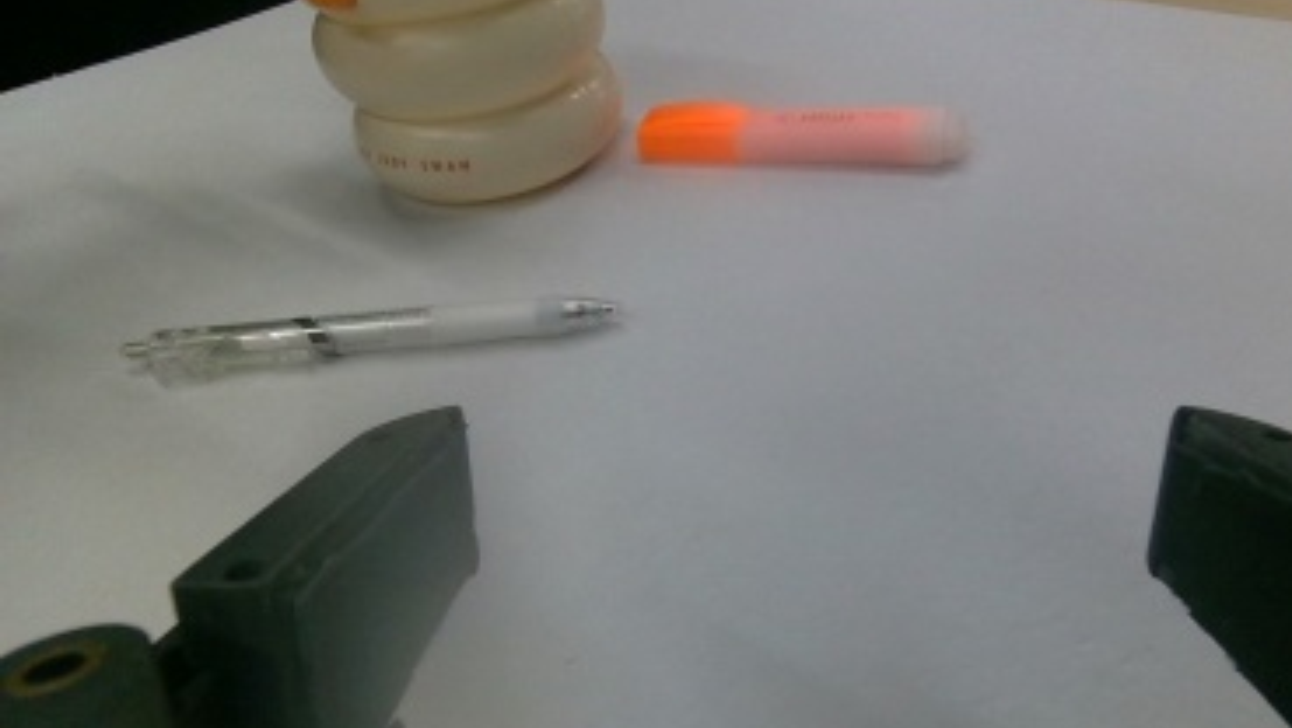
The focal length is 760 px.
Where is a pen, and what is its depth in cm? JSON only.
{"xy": [187, 351], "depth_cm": 22.2}
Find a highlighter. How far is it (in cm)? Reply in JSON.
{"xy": [695, 134], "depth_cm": 28.2}
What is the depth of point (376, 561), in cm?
7.1
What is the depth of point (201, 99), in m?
0.389
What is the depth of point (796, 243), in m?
0.243
